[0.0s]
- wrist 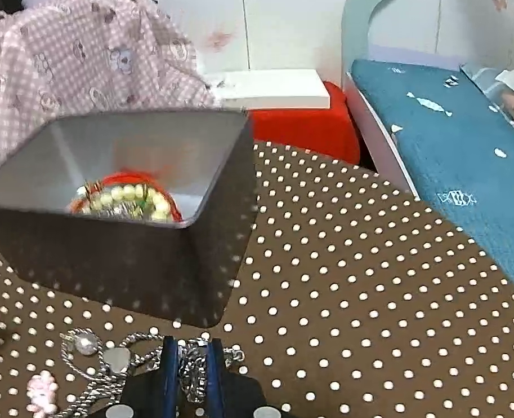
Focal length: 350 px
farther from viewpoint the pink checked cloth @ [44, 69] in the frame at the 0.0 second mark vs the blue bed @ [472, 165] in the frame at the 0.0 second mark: The blue bed
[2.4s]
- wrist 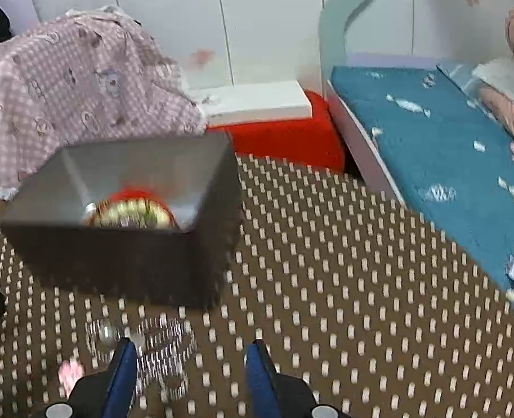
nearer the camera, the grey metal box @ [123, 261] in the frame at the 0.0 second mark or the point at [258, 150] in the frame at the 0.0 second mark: The grey metal box @ [123, 261] in the frame at the 0.0 second mark
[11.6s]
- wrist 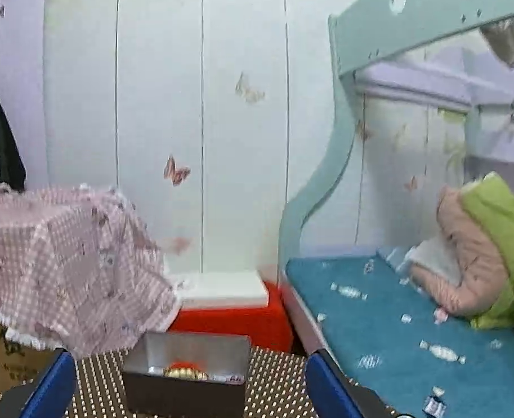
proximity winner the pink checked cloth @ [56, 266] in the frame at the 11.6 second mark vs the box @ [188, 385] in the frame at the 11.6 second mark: The box
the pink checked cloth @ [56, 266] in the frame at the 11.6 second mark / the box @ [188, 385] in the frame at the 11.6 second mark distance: 65.8cm
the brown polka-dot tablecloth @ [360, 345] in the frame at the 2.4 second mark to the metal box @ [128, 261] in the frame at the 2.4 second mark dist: 13.5cm
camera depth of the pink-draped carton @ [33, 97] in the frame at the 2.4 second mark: 64.5cm
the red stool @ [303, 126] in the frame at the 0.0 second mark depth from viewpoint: 114.0cm
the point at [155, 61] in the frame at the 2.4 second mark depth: 108.5cm
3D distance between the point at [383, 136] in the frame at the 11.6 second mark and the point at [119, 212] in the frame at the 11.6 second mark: 131.3cm
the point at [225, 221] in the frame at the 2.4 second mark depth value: 20.8cm
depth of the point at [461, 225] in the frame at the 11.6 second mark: 125.0cm
